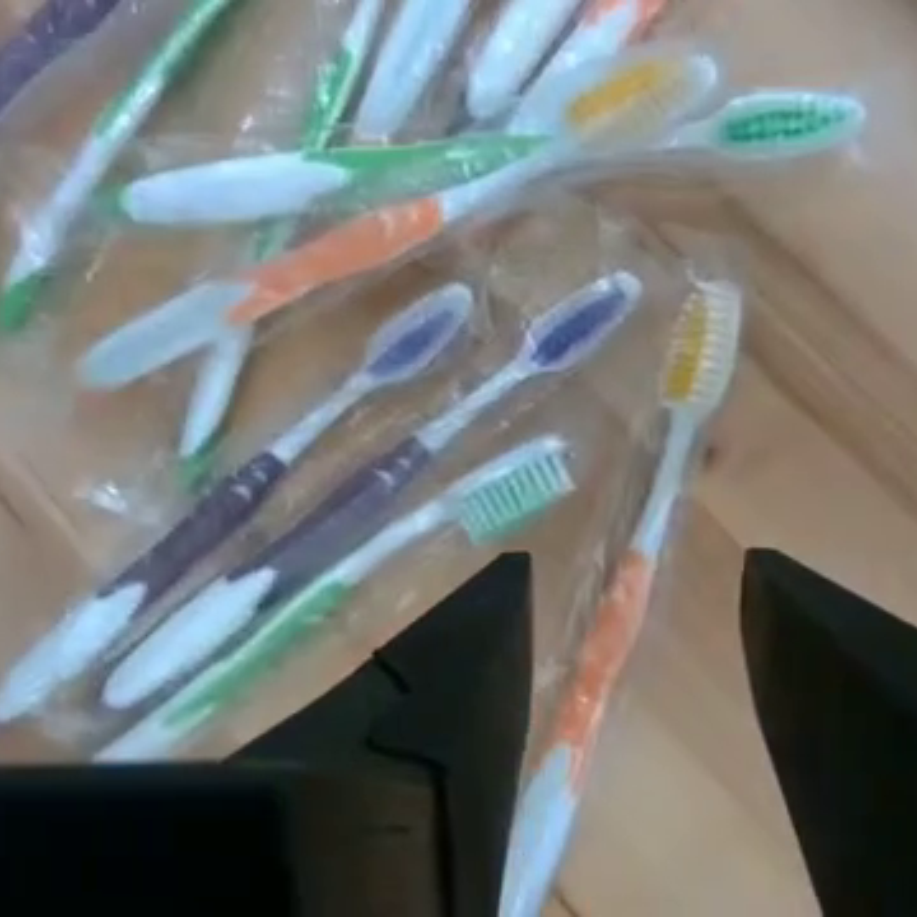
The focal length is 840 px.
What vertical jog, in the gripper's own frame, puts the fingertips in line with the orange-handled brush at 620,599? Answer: It's 4.7 centimetres down in the gripper's frame.
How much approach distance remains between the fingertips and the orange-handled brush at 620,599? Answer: Something like 8.1 centimetres.
